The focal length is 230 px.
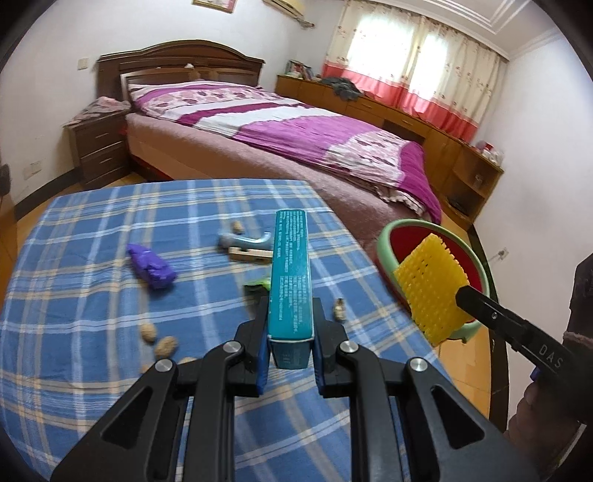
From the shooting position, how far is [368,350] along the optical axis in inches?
3.02

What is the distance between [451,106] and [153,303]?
3623 mm

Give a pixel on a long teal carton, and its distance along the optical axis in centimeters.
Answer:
[290, 274], 11.4 centimeters

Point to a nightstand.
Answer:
(99, 148)

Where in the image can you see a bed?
(297, 134)

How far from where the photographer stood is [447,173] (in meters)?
2.21

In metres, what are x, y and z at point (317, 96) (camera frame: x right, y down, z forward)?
(0.326, -2.102, 2.710)

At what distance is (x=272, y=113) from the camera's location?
4.449 ft

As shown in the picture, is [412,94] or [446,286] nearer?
[446,286]

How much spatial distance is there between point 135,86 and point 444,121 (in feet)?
11.72

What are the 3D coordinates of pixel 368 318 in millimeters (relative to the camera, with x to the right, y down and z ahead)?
(89, 87, 254)

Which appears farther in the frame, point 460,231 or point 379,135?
point 460,231

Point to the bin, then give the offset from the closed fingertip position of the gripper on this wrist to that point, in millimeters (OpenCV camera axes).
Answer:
(385, 241), offset (142, -41, 202)

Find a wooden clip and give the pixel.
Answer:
[250, 254]

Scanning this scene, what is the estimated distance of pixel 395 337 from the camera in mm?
238

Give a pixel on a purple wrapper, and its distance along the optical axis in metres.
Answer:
(151,265), 0.202 metres

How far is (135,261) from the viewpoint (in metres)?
0.21

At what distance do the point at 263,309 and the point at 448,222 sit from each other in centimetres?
248.9

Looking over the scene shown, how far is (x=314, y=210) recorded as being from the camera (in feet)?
1.33

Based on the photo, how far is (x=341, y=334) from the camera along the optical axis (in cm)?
8.9

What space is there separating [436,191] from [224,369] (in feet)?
9.85

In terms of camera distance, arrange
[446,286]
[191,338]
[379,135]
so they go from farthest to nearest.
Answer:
[379,135] → [191,338] → [446,286]

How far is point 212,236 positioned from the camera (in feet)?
0.97
